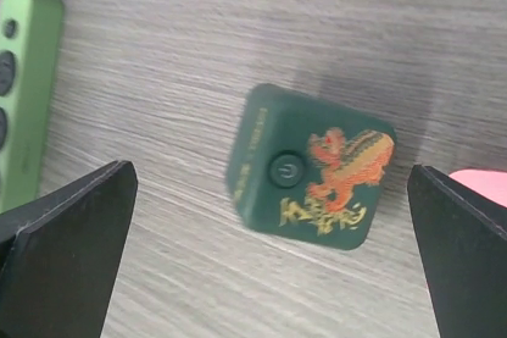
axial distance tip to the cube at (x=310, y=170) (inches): 0.8
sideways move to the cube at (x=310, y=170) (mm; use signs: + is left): -15
